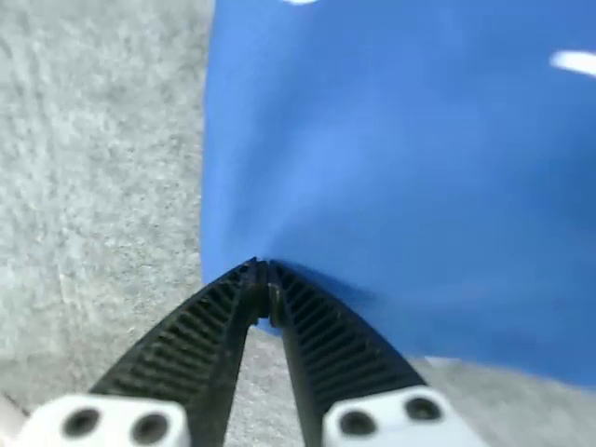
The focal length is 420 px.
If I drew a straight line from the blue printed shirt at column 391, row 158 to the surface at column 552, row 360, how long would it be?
0.096 m
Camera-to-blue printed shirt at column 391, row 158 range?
0.125 m
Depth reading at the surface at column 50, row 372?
0.212 m
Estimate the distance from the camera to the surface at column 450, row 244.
0.131 m
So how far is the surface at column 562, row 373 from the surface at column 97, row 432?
0.153 m
